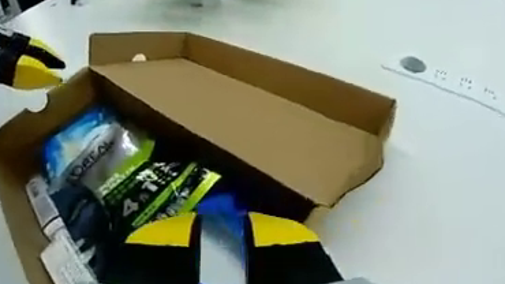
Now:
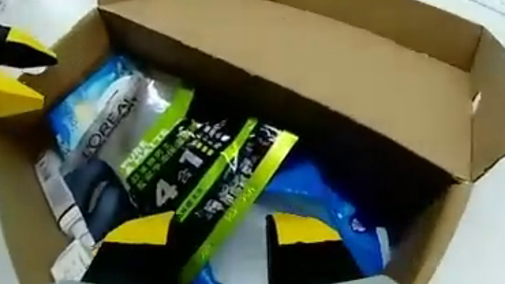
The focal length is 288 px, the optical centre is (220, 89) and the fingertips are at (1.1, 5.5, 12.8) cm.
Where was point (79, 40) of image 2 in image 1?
[70, 91]
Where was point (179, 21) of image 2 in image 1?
[150, 87]
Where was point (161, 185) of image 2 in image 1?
[127, 202]
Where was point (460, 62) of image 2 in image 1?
[371, 127]
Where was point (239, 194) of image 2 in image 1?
[179, 209]
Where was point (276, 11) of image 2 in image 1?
[228, 85]
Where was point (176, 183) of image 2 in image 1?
[138, 201]
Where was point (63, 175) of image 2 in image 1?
[49, 194]
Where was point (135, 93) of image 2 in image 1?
[113, 139]
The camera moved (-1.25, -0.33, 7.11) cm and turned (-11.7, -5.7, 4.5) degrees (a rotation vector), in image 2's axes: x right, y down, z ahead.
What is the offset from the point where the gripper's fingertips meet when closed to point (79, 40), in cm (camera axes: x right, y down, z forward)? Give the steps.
Same point in image 1: (70, 91)
Lens distortion: too large to triangulate
Depth ~ 24.2 cm
Right of the camera ~ -13.0 cm
Down from the camera ~ -4.6 cm
From the fingertips = (right, down, depth) - fingertips = (-13.0, -4.6, 24.2) - (1.1, 5.5, 12.8) = (-14.1, -10.1, 11.4) cm
Between the fingers? no
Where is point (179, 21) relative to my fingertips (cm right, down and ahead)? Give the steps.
Same point in image 1: (150, 87)
Lens distortion: too large to triangulate
Depth ~ 20.3 cm
Right of the camera ~ -3.0 cm
Down from the camera ~ -5.0 cm
From the fingertips = (right, down, depth) - fingertips = (-3.0, -5.0, 20.3) - (1.1, 5.5, 12.8) = (-4.1, -10.5, 7.5) cm
Between the fingers? no
